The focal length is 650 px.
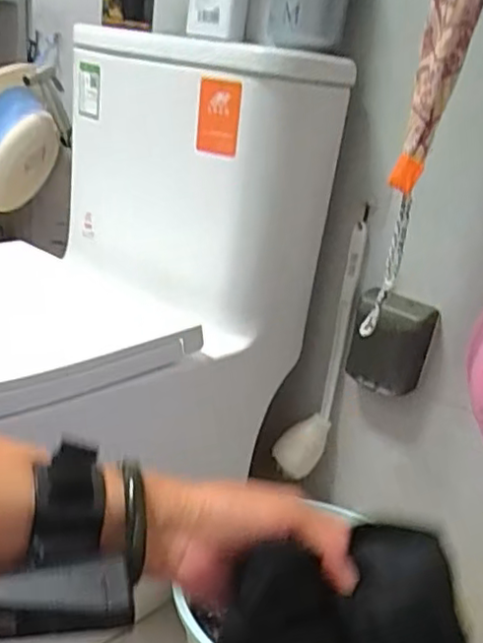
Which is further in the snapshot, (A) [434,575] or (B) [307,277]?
(B) [307,277]

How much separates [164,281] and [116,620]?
73.1 centimetres

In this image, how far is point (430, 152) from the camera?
0.709 meters

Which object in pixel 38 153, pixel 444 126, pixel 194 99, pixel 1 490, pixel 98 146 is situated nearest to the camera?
pixel 1 490

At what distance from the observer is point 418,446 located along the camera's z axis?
37.60 inches

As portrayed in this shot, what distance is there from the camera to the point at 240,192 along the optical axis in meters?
0.895

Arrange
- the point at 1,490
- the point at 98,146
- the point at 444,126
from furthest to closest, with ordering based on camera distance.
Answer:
the point at 98,146
the point at 444,126
the point at 1,490

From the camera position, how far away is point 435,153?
714mm

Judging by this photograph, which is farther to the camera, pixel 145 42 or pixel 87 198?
pixel 87 198

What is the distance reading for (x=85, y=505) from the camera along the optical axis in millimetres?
324

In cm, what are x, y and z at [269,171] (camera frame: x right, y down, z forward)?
(3.5, -18.8, 86.0)

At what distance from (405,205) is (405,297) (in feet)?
0.510

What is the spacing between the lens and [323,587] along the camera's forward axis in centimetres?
34.3

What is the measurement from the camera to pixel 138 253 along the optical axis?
986 millimetres

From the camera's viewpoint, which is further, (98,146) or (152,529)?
(98,146)

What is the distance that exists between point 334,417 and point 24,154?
695mm

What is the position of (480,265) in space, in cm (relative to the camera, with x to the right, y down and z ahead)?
(29.1, -6.6, 81.7)

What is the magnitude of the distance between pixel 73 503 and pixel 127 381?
0.392 m

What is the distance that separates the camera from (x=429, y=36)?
0.670 metres

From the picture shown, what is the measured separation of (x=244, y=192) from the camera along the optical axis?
0.893 meters

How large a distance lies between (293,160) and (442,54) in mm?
224

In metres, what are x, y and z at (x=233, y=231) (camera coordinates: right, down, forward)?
(-0.012, -0.124, 0.938)
